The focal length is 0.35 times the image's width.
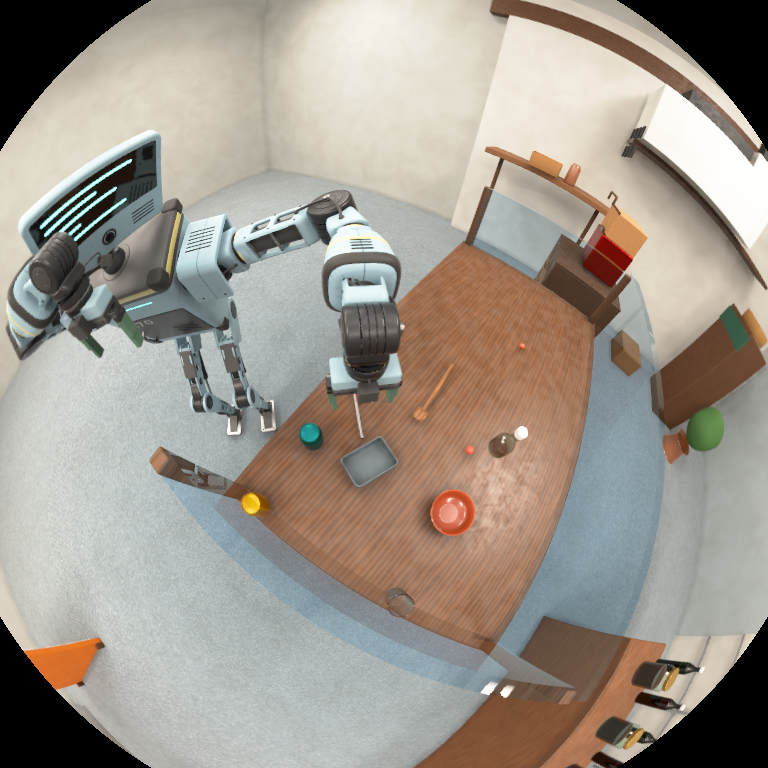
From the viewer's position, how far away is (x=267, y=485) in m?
0.548

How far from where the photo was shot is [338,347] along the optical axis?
72.16 inches

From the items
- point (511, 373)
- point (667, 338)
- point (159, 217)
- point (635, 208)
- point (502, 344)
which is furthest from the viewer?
point (667, 338)

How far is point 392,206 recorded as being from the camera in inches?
119.85

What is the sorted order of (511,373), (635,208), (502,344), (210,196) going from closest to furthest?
(511,373)
(502,344)
(635,208)
(210,196)

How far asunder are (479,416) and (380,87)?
3.899 m

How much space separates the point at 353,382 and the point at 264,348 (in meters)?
1.587

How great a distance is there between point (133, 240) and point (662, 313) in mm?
4127

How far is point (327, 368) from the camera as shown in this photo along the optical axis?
5.718 feet

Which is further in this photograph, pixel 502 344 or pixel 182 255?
pixel 502 344

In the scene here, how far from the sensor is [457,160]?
2.317 m

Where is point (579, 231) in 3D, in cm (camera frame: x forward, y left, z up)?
(202.3, -207.8, 162.1)

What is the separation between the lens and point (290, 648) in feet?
2.912

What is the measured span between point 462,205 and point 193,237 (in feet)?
10.330

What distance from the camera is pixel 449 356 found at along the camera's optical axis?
0.779 m

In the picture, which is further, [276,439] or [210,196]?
[210,196]

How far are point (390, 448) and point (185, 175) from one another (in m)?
4.954

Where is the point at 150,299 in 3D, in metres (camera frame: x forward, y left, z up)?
(0.455, 0.559, 0.202)

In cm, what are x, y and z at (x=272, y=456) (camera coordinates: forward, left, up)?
(58.3, 26.1, -17.0)

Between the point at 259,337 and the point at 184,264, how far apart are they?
145.3 centimetres

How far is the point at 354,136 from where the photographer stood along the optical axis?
103.03 inches

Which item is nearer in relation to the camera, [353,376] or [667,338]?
[353,376]

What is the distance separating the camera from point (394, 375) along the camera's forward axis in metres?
0.423
